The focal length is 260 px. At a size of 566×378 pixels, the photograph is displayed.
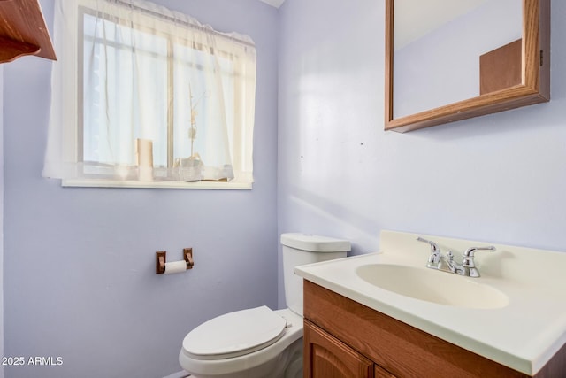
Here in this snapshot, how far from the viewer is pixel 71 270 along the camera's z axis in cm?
131

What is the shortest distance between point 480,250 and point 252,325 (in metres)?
0.97

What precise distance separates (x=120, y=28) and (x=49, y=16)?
298 millimetres

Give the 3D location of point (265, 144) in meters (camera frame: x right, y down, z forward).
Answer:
(-0.13, -0.33, 1.93)

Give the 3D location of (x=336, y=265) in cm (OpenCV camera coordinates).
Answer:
(20, 28, 97)

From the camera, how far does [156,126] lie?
1475 millimetres

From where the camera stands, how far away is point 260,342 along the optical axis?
109cm

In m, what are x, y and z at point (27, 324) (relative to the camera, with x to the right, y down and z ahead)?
(-1.20, 0.64, 1.23)

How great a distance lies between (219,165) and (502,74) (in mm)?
1383

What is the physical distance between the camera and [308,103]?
167 centimetres

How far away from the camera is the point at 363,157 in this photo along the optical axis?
51.4 inches

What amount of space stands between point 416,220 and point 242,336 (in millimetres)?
888

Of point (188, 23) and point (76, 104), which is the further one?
point (188, 23)

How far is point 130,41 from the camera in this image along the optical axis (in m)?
1.40

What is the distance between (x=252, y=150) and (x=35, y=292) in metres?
1.36

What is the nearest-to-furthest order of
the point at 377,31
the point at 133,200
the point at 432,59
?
the point at 432,59
the point at 377,31
the point at 133,200

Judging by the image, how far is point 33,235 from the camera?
124cm

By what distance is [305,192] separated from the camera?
1.68m

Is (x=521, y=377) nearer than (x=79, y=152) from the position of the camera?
Yes

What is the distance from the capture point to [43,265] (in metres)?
1.26

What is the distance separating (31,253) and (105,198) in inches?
15.2

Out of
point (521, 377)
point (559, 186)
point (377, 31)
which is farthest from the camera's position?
point (377, 31)
